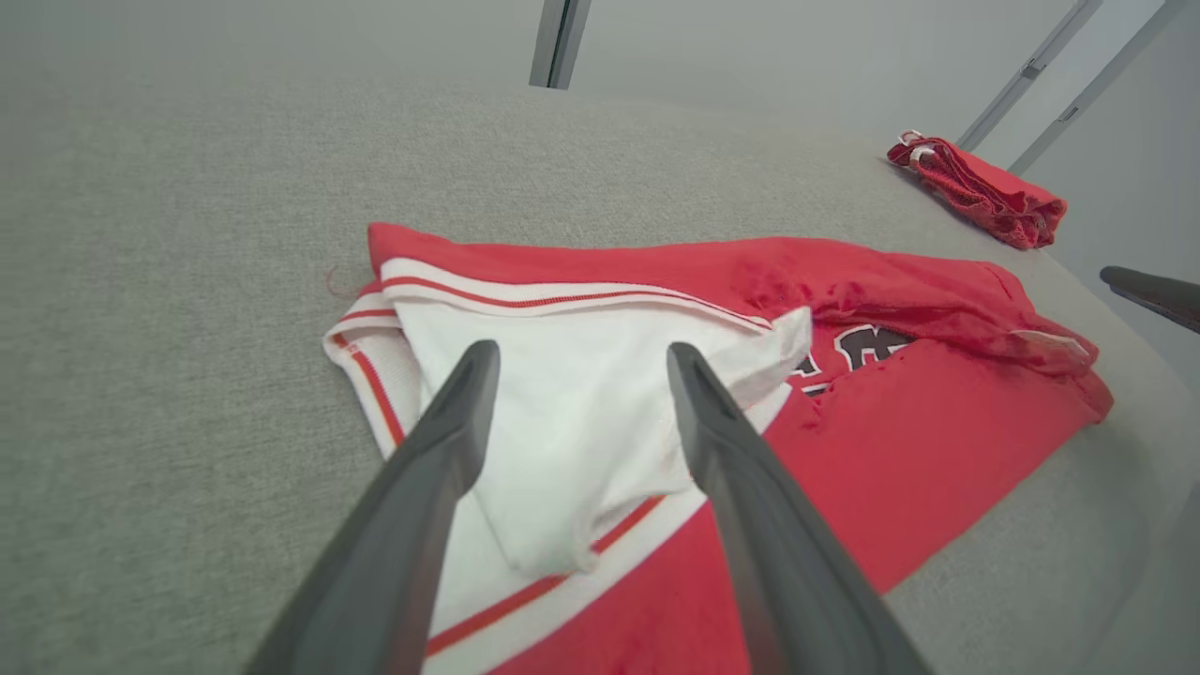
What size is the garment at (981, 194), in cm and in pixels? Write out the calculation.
True size ≈ 19.0 cm
Opposite edges: (890, 150), (1056, 231)
Apparent size = sqrt((1056 - 890)^2 + (231 - 150)^2) = 185 px
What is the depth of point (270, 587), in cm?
11.4
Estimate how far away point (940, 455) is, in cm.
20.6
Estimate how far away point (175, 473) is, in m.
0.123
